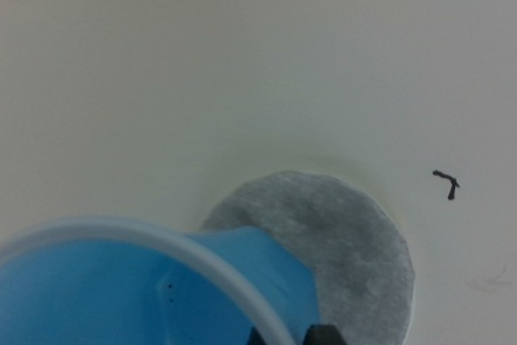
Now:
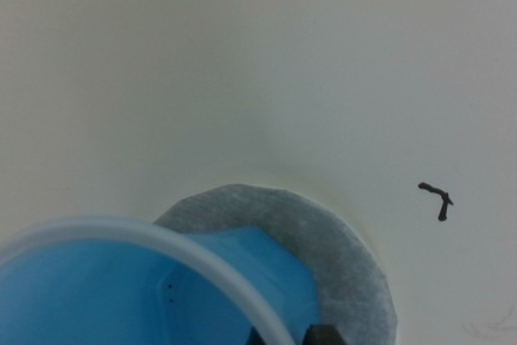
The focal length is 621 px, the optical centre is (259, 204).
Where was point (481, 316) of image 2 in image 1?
[481, 273]
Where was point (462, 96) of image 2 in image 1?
[467, 103]
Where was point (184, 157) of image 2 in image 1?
[246, 149]
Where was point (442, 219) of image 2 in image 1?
[450, 198]
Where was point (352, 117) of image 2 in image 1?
[381, 118]
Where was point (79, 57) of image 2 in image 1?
[162, 70]
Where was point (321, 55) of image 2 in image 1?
[356, 70]
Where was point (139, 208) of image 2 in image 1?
[208, 190]
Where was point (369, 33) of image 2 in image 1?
[394, 54]
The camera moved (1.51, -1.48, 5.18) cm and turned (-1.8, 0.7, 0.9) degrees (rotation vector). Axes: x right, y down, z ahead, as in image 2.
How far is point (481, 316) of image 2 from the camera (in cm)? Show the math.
In image 1: (481, 273)
Lens distortion: small
Without the rotation = (481, 273) rotated by (1.8, -0.7, -0.9) degrees = (473, 250)
Parallax in y = 250 − 316 = -66 px
Pixels from centre = 250 − 204 = 46 px
Depth = (focal length × move down − pixels from centre × move ahead) ÷ parallax = (621 × (-1.48) − 46 × 5.18) ÷ (-66) = (-919.08 − 238.28) ÷ (-66) = -1157.36 ÷ (-66) = 17.5 cm
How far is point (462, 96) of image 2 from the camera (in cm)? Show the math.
In image 1: (467, 103)
Lens distortion: small
Without the rotation = (467, 103) rotated by (1.8, -0.7, -0.9) degrees = (458, 80)
Parallax in y = 80 − 96 = -16 px
Pixels from centre = 80 − 204 = -124 px
Depth = (focal length × move down − pixels from centre × move ahead) ÷ parallax = (621 × (-1.48) − (-124) × 5.18) ÷ (-16) = (-919.08 − (-642.32)) ÷ (-16) = -276.76 ÷ (-16) = 17.3 cm
